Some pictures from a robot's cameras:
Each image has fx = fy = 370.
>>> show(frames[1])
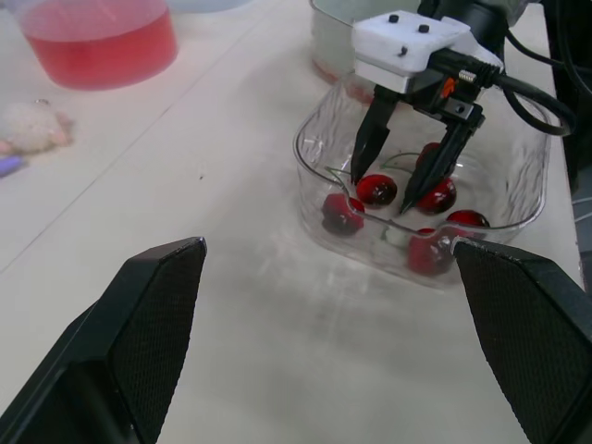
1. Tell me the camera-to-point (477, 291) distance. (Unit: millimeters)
89 millimeters.
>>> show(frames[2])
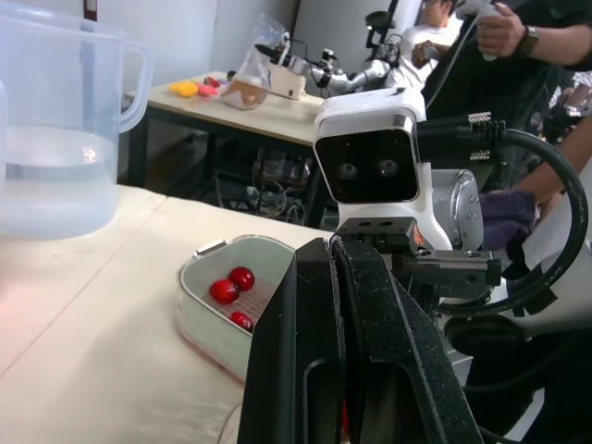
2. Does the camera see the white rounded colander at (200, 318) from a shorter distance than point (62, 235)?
Yes.
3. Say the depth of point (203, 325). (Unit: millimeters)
331 millimeters.
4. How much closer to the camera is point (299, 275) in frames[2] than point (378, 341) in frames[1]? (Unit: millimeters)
150 millimeters.
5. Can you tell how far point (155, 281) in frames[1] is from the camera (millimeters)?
69 millimeters.
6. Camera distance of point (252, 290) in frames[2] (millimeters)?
435 millimeters.
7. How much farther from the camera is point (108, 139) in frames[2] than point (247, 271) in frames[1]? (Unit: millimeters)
235 millimeters.
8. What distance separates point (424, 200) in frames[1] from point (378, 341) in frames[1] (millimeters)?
114 millimeters.
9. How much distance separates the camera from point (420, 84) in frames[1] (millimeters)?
188 millimeters.
